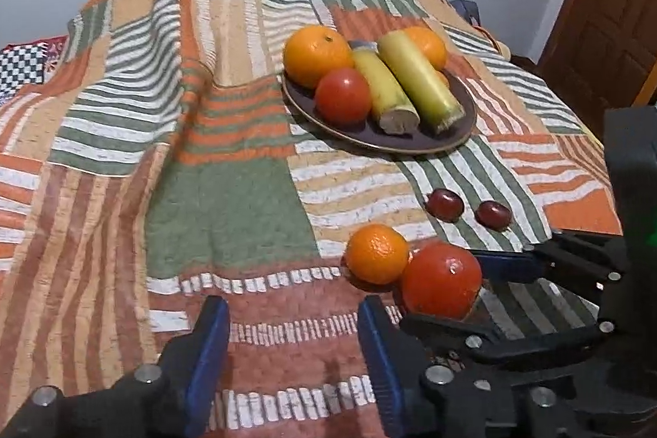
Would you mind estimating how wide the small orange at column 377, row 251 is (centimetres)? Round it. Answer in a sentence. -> The breadth of the small orange at column 377, row 251 is about 4 centimeters.
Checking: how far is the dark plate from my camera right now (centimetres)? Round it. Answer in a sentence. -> From the viewpoint of this photo, the dark plate is 30 centimeters away.
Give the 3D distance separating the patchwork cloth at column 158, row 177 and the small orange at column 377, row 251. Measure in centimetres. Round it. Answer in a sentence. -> Measured point to point, the patchwork cloth at column 158, row 177 and the small orange at column 377, row 251 are 15 centimeters apart.
